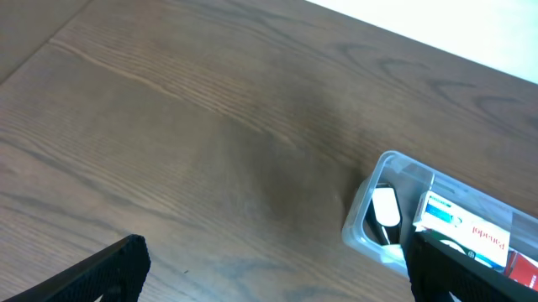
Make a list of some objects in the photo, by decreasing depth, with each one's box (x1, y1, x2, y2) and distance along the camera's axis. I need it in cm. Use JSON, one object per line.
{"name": "clear plastic bin", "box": [342, 151, 538, 276], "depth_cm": 39.4}
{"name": "black and white device", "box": [367, 184, 402, 246], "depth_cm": 38.9}

